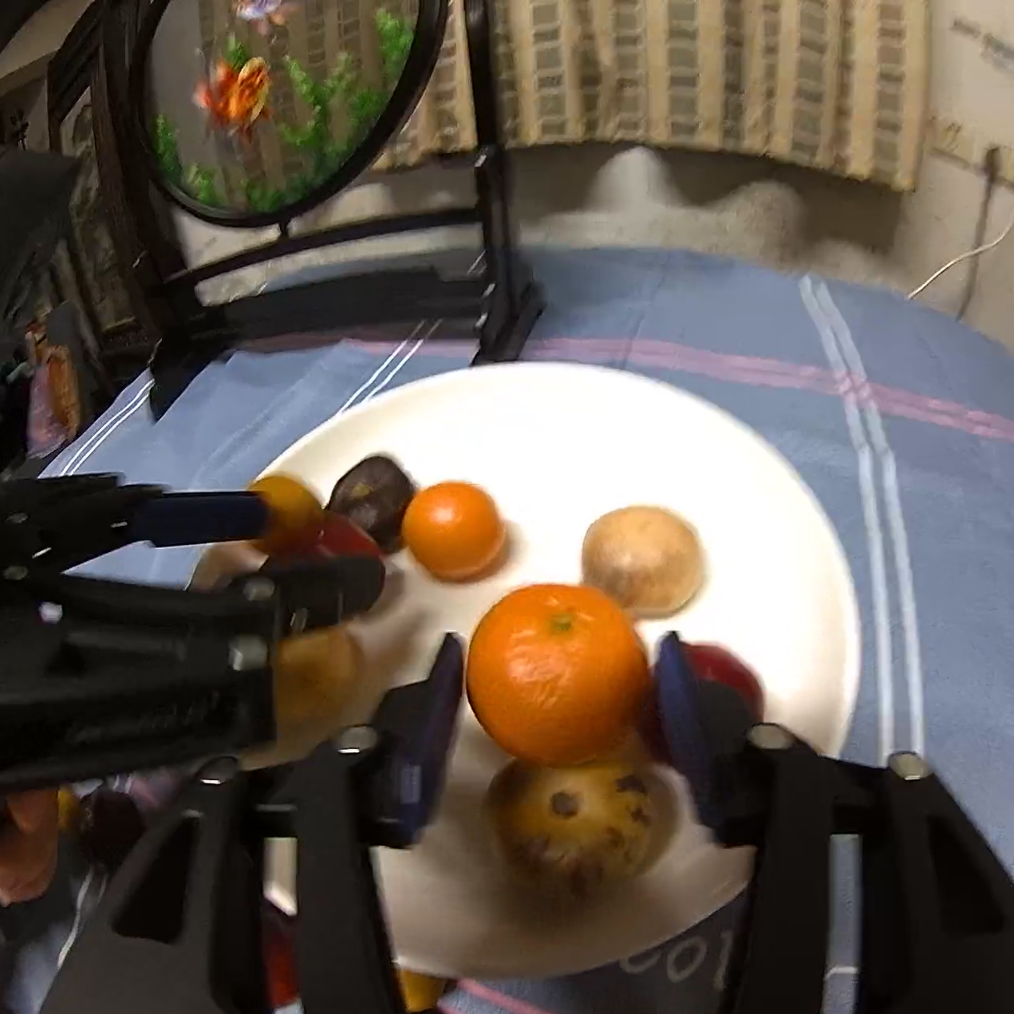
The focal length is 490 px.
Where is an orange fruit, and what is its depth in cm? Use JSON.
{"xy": [559, 675], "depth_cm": 9.1}
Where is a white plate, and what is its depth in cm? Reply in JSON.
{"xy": [563, 444], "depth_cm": 23.0}
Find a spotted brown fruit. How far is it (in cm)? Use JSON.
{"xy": [577, 830], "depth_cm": 10.0}
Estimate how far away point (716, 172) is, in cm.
67.3
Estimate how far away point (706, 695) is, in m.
0.086
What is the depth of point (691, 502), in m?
0.202
